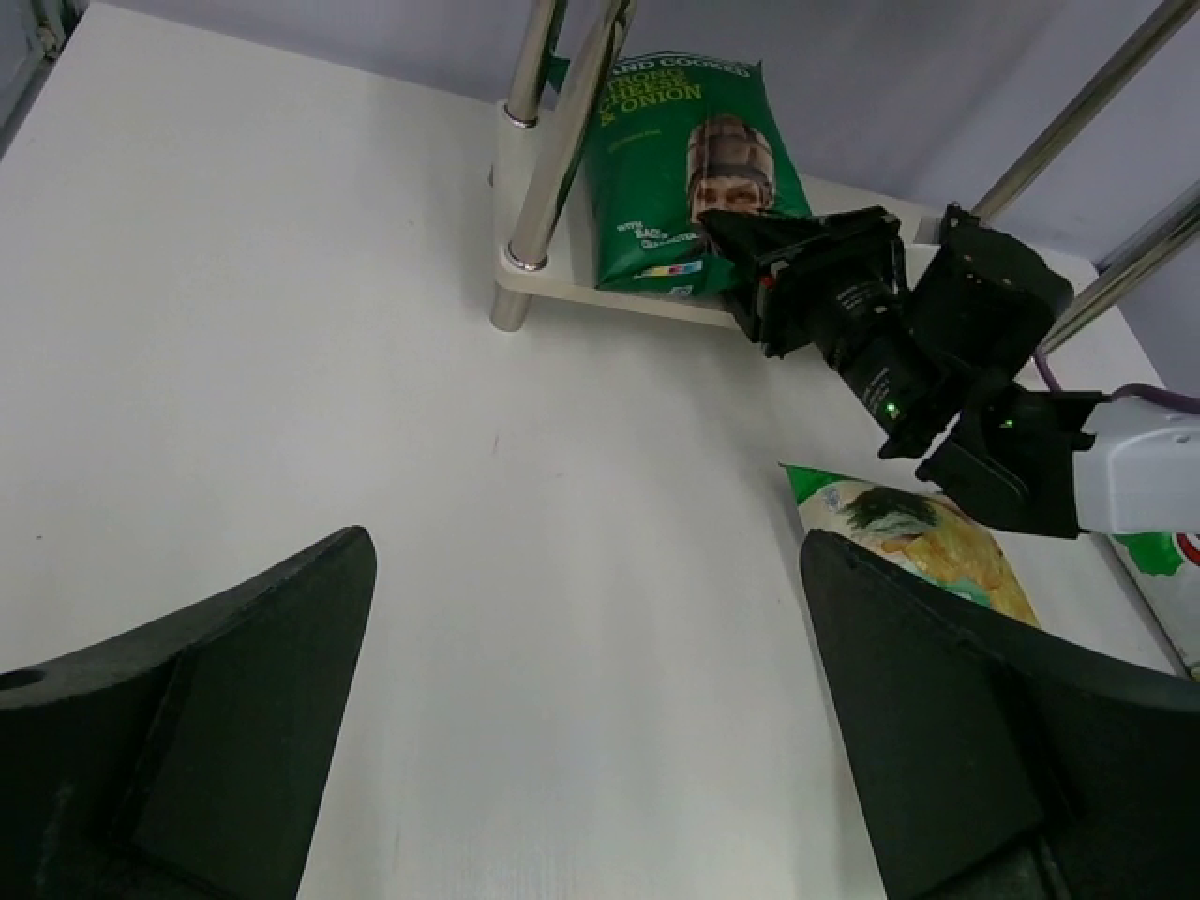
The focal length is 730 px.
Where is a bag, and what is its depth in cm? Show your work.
Position in the image: (919, 533)
Endpoints: (790, 477), (1011, 572)
Size in pixels = √((1011 - 790)² + (572 - 477)²) = 241 px
True size ≈ 15.4 cm
Depth = focal length · true size / size in pixels = 730 · 15.4 / 241 = 46.6 cm
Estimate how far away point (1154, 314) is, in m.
0.911
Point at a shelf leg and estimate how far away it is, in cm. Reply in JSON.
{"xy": [522, 98], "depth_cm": 56.6}
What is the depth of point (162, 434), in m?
0.416
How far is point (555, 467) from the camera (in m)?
0.491
